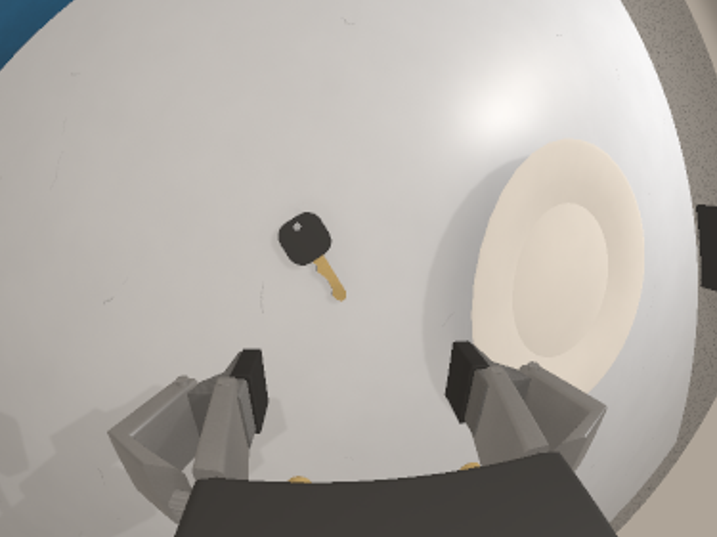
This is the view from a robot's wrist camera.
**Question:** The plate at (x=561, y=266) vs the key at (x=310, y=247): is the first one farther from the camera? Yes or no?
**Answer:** Yes

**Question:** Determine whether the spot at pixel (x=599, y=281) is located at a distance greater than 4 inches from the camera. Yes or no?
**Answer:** Yes

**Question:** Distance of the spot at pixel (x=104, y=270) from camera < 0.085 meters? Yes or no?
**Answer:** No

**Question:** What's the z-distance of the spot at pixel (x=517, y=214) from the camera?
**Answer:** 187 millimeters or so.

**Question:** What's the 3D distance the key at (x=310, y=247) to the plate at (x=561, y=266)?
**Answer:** The distance is about 181 millimeters.

